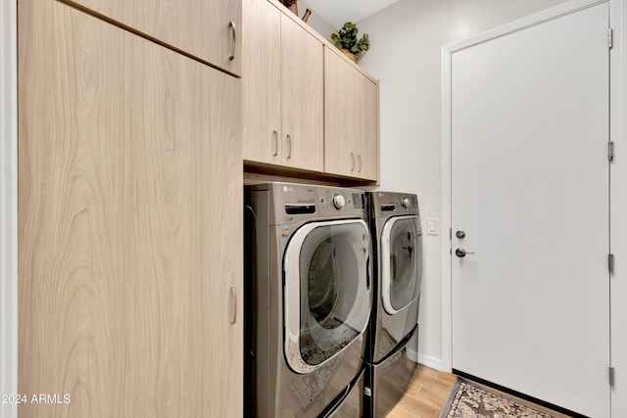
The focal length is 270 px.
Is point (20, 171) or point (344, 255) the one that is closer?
point (20, 171)

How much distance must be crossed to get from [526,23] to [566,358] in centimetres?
204

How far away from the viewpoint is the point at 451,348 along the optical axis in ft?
6.46

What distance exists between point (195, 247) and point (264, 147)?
77 cm

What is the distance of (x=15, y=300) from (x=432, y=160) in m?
2.18

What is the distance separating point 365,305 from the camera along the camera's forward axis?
1461 mm

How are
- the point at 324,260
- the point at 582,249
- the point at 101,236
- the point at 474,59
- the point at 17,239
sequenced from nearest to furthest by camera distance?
the point at 17,239 → the point at 101,236 → the point at 324,260 → the point at 582,249 → the point at 474,59

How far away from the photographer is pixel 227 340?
88 centimetres

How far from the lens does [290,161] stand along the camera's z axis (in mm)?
1567

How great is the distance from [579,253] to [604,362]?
23.6 inches

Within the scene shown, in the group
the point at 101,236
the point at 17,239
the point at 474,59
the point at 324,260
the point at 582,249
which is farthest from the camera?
the point at 474,59

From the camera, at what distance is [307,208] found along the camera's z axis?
3.78 ft

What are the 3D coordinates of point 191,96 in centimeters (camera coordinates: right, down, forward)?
(-36, -33, 80)

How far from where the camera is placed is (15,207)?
0.50 m

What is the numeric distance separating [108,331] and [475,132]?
218 centimetres

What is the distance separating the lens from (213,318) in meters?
0.84

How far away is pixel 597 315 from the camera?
58.9 inches

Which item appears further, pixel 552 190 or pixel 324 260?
pixel 552 190

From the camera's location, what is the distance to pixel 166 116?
742mm

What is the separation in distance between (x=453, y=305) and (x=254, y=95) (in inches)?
76.3

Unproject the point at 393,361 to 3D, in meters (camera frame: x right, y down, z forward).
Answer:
(0.49, 0.95, 1.67)

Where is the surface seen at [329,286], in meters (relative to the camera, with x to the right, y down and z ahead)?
(0.08, 0.38, 1.31)

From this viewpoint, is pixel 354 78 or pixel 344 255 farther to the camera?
pixel 354 78
